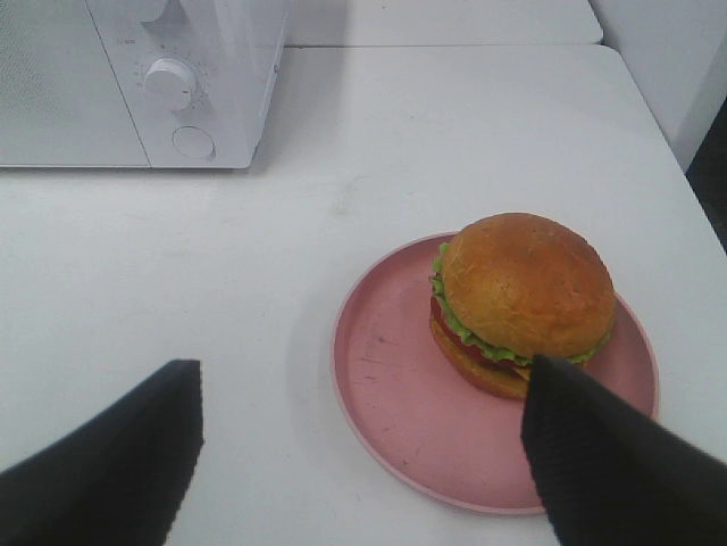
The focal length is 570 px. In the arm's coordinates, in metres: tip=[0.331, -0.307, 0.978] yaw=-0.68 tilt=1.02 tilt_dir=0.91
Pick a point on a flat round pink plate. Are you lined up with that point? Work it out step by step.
Flat round pink plate: at (398, 388)
Where the gripper would land if lowered vertically: below the picture
Offset right in the picture ≈ 0.024 m
Offset up in the picture ≈ 0.116 m
Picture right, in the arm's axes = (cos(yaw), sin(yaw)) = (cos(-0.68), sin(-0.68)) = (0.778, -0.629)
Picture up, in the arm's axes = (-sin(yaw), cos(yaw)) = (0.629, 0.778)
Move = offset right × picture right + offset up × picture up = 0.024 × (0.778, -0.629) + 0.116 × (0.629, 0.778) = (0.092, 0.075) m
Target = tip + move = (0.331, -0.307) + (0.092, 0.075) = (0.423, -0.232) m
Length of the move = √(0.092² + 0.075²) = 0.119 m
Lined up (within 0.02 m)? 0.119 ≥ 0.02, so no
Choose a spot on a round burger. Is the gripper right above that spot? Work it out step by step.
Round burger: at (523, 300)
Where the gripper would land if lowered vertically: below the picture
Offset right in the picture ≈ 0.092 m
Offset up in the picture ≈ 0.127 m
Picture right, in the arm's axes = (cos(yaw), sin(yaw)) = (cos(-0.68), sin(-0.68)) = (0.778, -0.629)
Picture up, in the arm's axes = (-sin(yaw), cos(yaw)) = (0.629, 0.778)
Move = offset right × picture right + offset up × picture up = 0.092 × (0.778, -0.629) + 0.127 × (0.629, 0.778) = (0.151, 0.041) m
Target = tip + move = (0.331, -0.307) + (0.151, 0.041) = (0.482, -0.266) m
Length of the move = √(0.151² + 0.041²) = 0.156 m
Lined up (within 0.02 m)? 0.156 ≥ 0.02, so no
